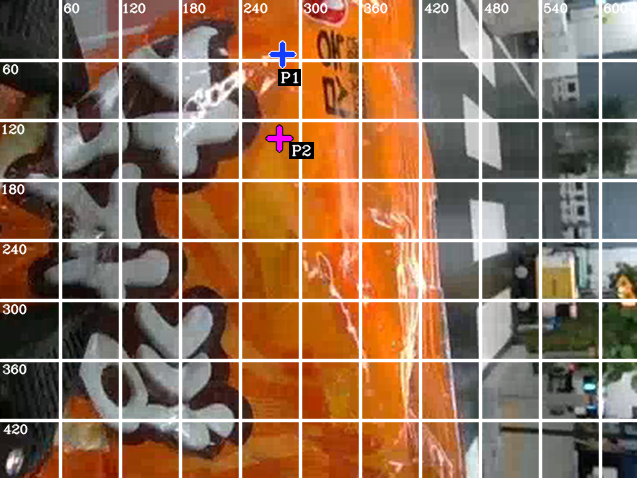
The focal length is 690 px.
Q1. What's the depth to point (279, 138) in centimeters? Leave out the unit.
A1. 16.1

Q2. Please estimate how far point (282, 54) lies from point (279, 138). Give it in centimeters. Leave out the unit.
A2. 2.1

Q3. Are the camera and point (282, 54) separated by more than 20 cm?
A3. no

